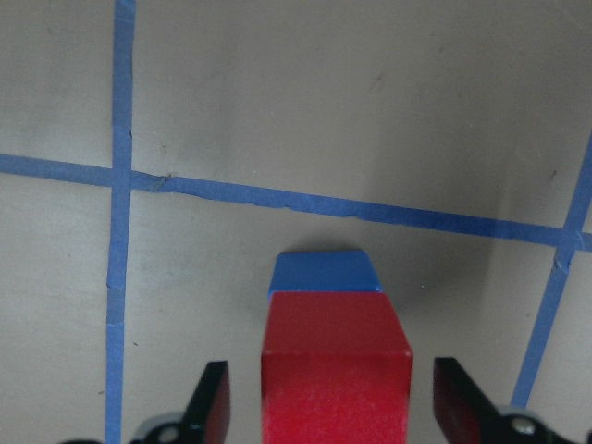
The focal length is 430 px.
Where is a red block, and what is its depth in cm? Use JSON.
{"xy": [338, 370], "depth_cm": 13.8}
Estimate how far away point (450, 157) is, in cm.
21.7
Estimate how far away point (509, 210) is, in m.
0.223
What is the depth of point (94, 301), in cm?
24.0
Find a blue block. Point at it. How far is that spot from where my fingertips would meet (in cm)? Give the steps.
Where the fingertips would meet: pixel (330, 379), depth: about 16.0 cm
Blue block: pixel (324, 273), depth: about 20.1 cm
Ahead = object depth - fingertip depth = 20.1 - 16.0 = 4.1 cm
Right of the fingertips: about 0.0 cm
Down from the fingertips: about -3.5 cm
Total distance = sqrt(ahead^2 + right^2 + down^2) = sqrt(4.1^2 + 0.0^2 + (-3.5)^2) = 5.4 cm
